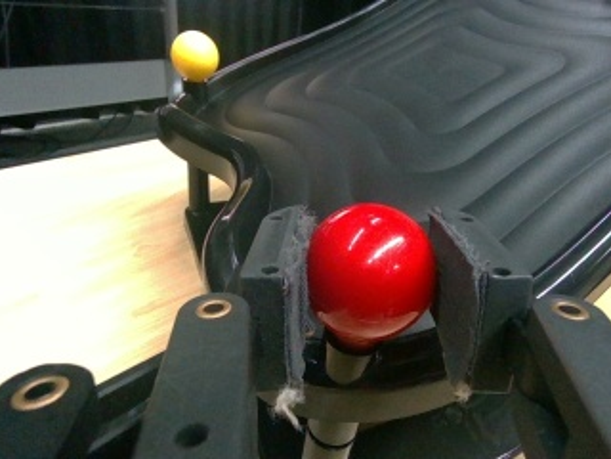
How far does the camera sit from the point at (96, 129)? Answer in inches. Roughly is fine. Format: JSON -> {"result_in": 79}
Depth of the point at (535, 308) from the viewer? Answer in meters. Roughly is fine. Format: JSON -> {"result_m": 0.07}
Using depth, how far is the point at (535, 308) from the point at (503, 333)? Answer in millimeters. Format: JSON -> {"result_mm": 8}
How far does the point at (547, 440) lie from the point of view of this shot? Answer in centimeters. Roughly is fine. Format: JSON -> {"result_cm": 6}
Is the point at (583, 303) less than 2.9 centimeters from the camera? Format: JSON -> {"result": false}
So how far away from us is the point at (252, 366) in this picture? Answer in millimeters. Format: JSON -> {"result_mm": 63}
